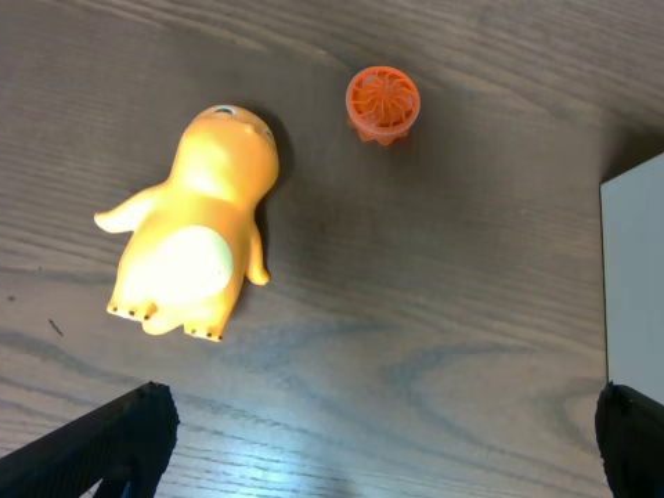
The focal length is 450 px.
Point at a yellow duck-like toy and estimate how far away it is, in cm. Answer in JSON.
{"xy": [194, 249], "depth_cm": 23.9}
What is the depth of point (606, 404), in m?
0.090
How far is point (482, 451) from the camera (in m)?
0.304
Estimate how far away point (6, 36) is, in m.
0.310
